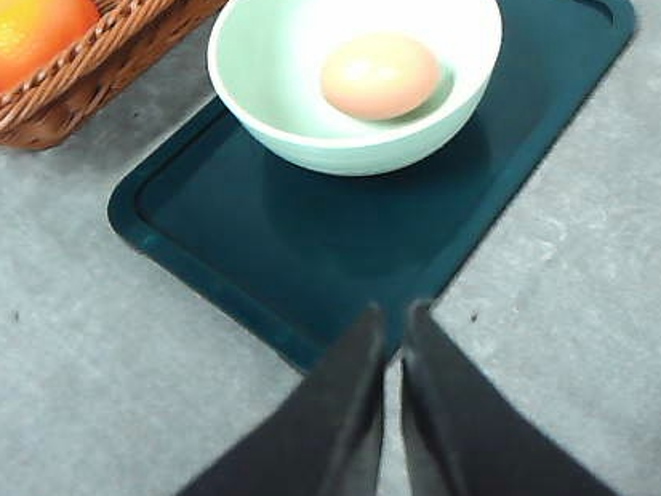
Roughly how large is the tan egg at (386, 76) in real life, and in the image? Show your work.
True size: about 5.7 cm
Opposite edges: (322, 76), (439, 76)
Apparent size = 439 - 322 = 117 px
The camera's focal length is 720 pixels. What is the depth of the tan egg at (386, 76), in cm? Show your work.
Depth = focal length * true size / apparent size = 720 * 5.7 / 117 = 35.1 cm
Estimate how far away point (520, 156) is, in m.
0.349
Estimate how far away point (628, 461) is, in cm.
27.2
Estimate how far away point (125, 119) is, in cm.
39.7
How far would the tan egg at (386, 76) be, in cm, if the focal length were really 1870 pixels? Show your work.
Depth = focal length * true size / apparent size = 1870 * 5.7 / 117 = 91.1 cm
